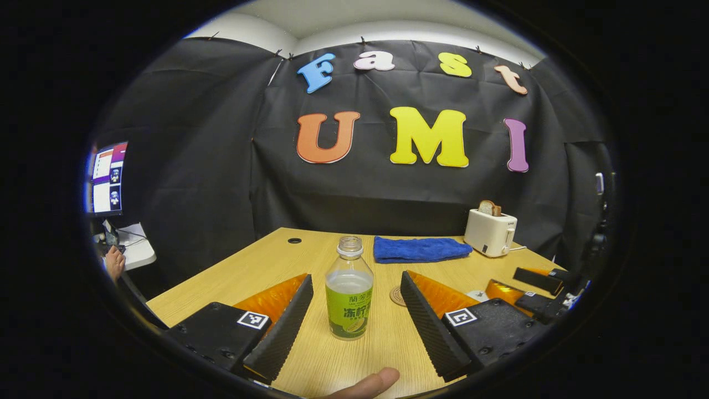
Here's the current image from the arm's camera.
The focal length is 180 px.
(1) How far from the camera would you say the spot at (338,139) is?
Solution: 691 mm
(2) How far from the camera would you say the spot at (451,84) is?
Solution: 560 mm
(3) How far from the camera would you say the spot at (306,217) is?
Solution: 744 mm
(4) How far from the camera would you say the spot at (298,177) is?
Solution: 714 mm
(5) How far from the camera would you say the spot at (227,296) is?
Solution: 230 mm
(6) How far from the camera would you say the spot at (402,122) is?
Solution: 627 mm
